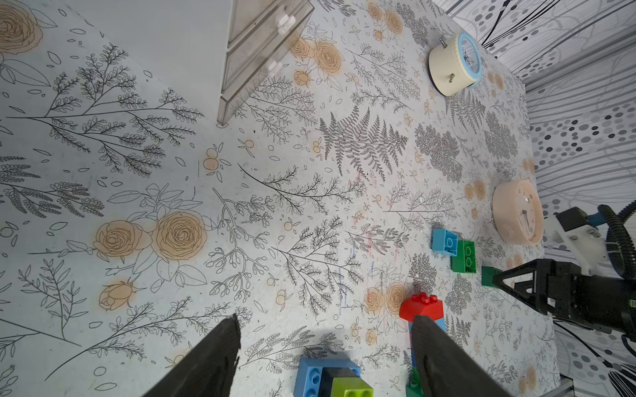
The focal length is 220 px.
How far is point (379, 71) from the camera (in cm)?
34.4
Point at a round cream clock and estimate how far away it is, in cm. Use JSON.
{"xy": [517, 212], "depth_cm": 44.0}
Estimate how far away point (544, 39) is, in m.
0.558
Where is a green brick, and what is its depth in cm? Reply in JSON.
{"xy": [462, 262], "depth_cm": 34.6}
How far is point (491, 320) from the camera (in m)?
0.397
